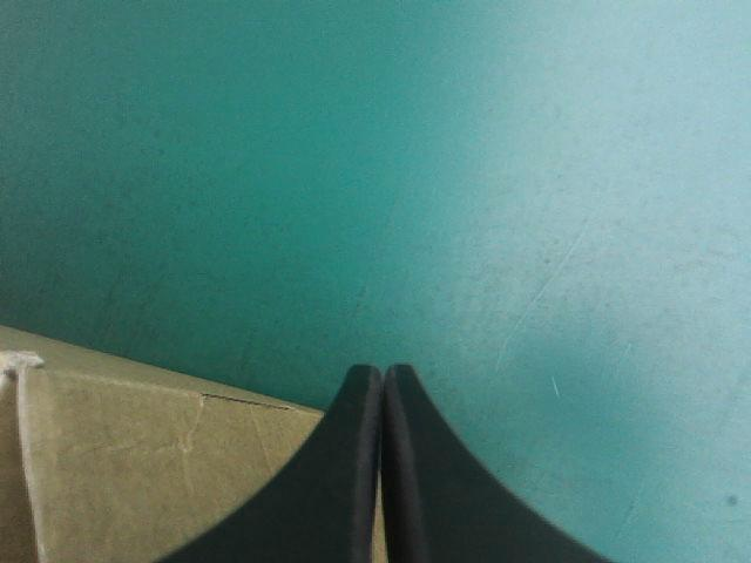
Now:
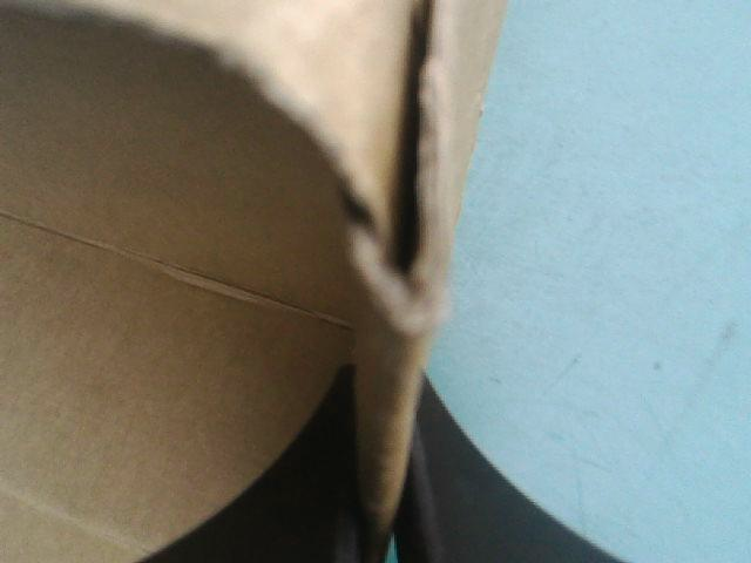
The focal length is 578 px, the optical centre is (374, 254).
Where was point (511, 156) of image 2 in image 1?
[497, 289]
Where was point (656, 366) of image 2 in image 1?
[721, 497]
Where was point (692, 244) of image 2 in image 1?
[732, 342]
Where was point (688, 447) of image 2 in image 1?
out of view
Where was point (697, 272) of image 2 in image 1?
[746, 374]
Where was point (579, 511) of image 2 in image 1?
out of view
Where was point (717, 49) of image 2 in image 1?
[706, 99]
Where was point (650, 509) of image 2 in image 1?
out of view
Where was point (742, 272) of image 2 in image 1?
out of view
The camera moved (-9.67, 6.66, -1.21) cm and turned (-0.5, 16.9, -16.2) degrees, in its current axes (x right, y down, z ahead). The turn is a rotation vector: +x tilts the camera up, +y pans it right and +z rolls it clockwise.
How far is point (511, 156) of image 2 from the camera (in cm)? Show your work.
Same point in image 1: (497, 289)
Lens distortion: small
Corrected for the turn = (497, 289) rotated by (0.5, -16.9, 16.2) degrees = (313, 292)
Parallax in x = 313 - 511 = -198 px
Pixels from centre = 313 - 374 = -61 px
Depth = (focal length · move right - pixels from centre · move ahead) / parallax = (578 · (-9.67) - (-61) · (-1.21)) / (-198) = (-5589.26 - 73.81) / (-198) = -5663.07 / (-198) = 28.6 cm
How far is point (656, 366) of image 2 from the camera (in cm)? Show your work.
Same point in image 1: (721, 497)
Lens distortion: small
Corrected for the turn = (721, 497) rotated by (0.5, -16.9, 16.2) degrees = (451, 522)
Parallax in x = 451 - 656 = -205 px
Pixels from centre = 451 - 374 = 77 px
Depth = (focal length · move right - pixels from centre · move ahead) / parallax = (578 · (-9.67) - 77 · (-1.21)) / (-205) = (-5589.26 - (-93.17)) / (-205) = -5496.09 / (-205) = 26.8 cm
